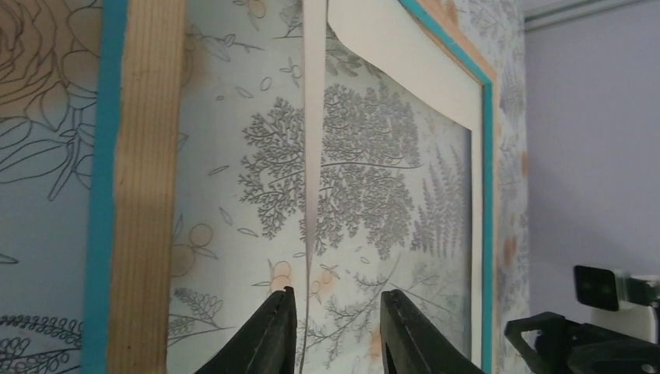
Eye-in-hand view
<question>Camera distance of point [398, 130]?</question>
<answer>22.1 cm</answer>
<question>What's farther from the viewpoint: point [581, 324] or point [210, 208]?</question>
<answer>point [581, 324]</answer>
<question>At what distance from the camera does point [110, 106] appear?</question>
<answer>9.1 cm</answer>
